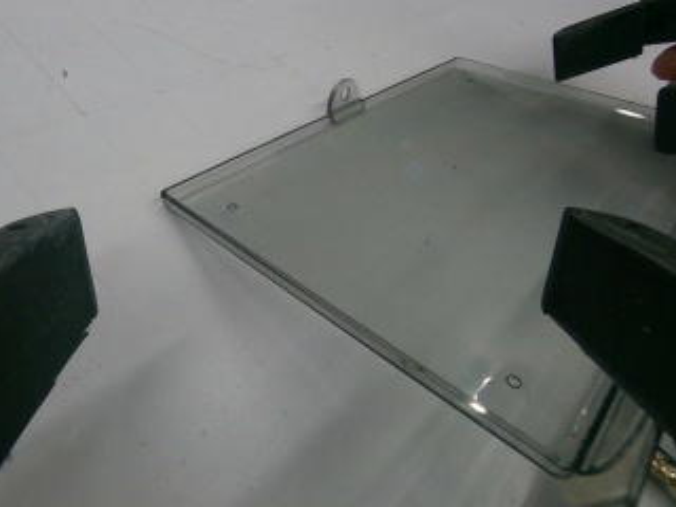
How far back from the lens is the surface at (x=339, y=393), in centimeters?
Somewhere near 12.1 centimeters.

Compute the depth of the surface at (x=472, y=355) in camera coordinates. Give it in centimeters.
Approximately 14.2 centimeters.

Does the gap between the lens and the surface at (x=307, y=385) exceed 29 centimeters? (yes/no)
No.

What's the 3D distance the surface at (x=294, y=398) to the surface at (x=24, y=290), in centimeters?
Around 7.4 centimeters, point to point.

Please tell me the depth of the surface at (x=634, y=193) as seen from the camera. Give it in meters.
0.223 meters or so.

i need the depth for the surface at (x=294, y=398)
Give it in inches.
4.6 inches from the camera.

